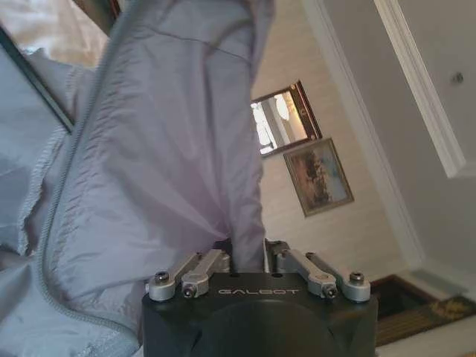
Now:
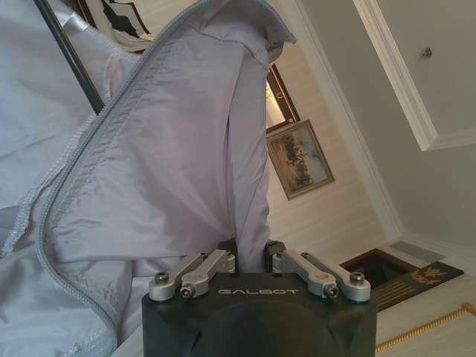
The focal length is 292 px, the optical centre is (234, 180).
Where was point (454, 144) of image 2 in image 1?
out of view
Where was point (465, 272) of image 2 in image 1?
out of view
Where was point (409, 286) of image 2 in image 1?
[427, 318]
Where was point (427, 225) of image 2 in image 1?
[450, 255]
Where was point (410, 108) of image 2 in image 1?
[438, 132]
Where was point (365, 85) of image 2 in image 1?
[391, 107]
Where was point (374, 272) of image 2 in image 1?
[391, 299]
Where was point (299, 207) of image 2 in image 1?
[316, 225]
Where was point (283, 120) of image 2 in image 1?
[305, 136]
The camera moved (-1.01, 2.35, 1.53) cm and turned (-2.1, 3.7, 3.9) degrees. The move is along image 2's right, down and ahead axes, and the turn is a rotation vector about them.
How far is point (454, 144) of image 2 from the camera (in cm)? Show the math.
Match in image 1: out of view, so can't triangulate
Depth by eye ≈ 221.4 cm
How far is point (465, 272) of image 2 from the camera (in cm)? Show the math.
Match in image 1: out of view, so can't triangulate
Depth by eye ≈ 234.0 cm
